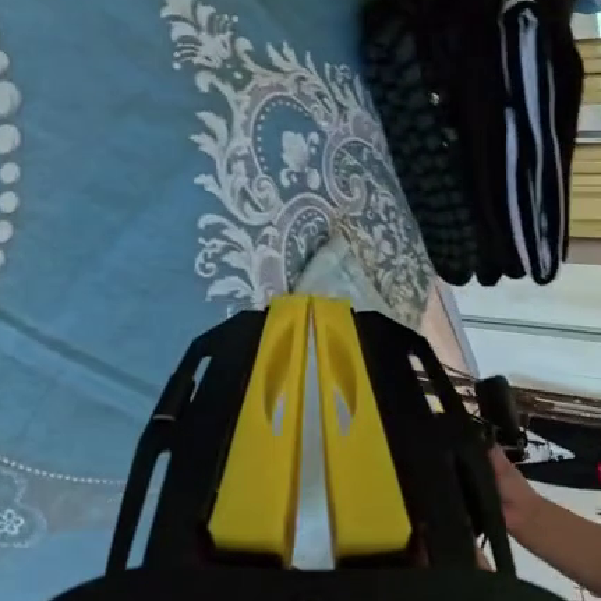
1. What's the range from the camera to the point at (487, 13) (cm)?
About 31.9 cm from the camera.
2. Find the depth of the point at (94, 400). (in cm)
About 24.1 cm from the camera.
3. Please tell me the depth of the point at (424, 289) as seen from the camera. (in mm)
Looks like 609 mm.
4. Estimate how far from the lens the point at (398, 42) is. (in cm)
38.4 cm from the camera.
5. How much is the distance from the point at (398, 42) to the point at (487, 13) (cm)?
They're about 10.7 cm apart.
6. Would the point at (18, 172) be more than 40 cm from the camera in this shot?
no
